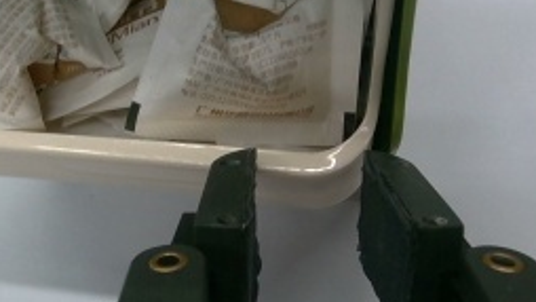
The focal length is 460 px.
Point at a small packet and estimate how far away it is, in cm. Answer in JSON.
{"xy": [237, 87], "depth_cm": 9.5}
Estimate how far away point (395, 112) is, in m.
0.089
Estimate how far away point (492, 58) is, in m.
0.195
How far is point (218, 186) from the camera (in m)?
0.081
